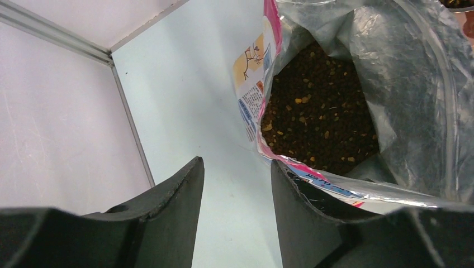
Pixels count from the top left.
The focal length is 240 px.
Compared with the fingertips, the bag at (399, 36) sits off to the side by 150 millimetres right.
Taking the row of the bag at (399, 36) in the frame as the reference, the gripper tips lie below it.
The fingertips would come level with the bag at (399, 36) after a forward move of 126 millimetres.
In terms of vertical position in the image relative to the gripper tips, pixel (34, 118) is further up.
